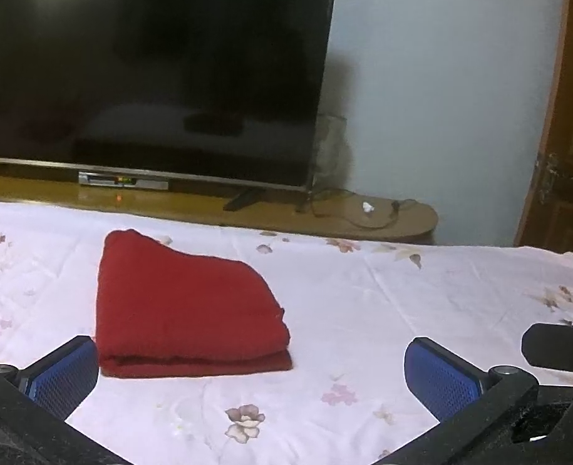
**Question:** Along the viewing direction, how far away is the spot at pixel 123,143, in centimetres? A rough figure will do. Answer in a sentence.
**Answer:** The spot at pixel 123,143 has a depth from the camera of 124 cm.

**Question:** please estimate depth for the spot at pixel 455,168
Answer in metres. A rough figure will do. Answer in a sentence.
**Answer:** The spot at pixel 455,168 sits 1.68 m from the camera.

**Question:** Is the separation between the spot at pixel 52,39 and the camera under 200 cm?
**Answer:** Yep.

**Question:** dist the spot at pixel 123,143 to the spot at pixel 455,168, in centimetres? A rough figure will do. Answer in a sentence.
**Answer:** The spot at pixel 123,143 and the spot at pixel 455,168 sit about 116 cm from each other.

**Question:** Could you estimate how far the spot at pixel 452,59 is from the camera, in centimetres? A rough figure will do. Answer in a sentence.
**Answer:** The spot at pixel 452,59 is at a depth of 153 cm.

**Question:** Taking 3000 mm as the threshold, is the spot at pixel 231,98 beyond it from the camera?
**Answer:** Nope.

